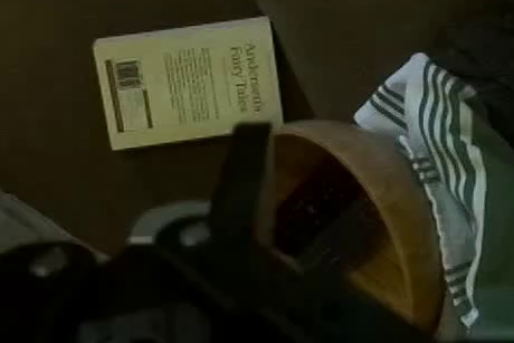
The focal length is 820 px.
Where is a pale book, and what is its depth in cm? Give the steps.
Location: (189, 85)
Edges: (100, 96), (277, 71)
Size in pixels = √((277 − 100)² + (96 − 71)²) = 179 px
Physical size ≈ 20.4 cm
Distance from the camera = focal length × physical size / size in pixels = 820 × 20.4 / 179 = 93.5 cm
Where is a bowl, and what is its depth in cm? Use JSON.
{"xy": [397, 192], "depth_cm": 76.2}
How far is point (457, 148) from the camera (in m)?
0.797
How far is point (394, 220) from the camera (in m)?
0.748
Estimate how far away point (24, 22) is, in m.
0.954
